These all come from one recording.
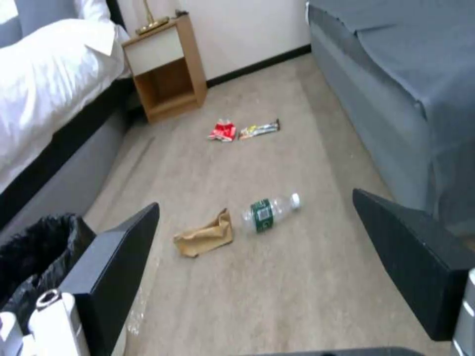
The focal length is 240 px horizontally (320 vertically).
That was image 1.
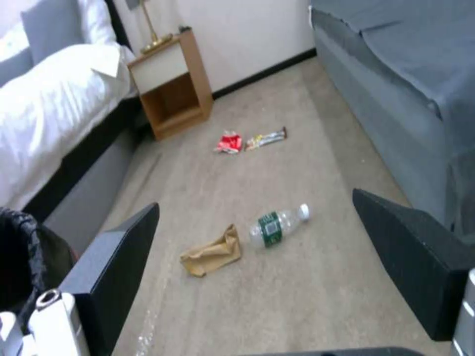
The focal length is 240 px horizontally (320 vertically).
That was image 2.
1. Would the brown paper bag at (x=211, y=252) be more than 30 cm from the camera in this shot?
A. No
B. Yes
B
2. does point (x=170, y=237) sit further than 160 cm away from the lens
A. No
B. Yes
A
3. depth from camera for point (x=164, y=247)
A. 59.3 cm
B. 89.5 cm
B
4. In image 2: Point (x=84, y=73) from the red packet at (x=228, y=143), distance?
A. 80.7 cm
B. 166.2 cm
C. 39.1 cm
A
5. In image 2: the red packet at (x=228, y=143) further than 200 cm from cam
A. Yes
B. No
B
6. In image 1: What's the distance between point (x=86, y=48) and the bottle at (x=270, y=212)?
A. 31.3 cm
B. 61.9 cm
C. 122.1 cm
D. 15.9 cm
C
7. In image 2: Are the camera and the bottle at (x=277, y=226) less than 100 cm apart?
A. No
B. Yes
B
